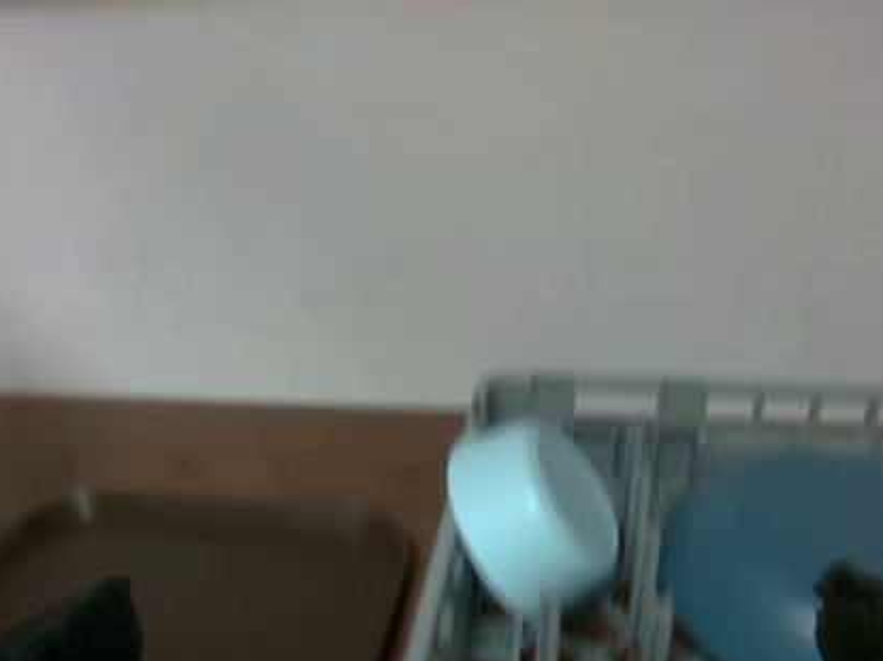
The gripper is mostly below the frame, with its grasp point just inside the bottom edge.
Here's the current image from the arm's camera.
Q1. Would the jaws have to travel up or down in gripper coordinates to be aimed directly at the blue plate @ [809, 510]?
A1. Go down.

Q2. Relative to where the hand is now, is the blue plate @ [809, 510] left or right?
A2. Should be right.

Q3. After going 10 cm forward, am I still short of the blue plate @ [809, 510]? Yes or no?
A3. yes

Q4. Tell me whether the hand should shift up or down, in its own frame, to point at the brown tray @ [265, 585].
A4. Go down.

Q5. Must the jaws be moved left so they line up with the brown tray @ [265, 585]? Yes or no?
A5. yes

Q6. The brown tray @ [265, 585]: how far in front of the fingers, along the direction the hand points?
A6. Approximately 29.5 cm.

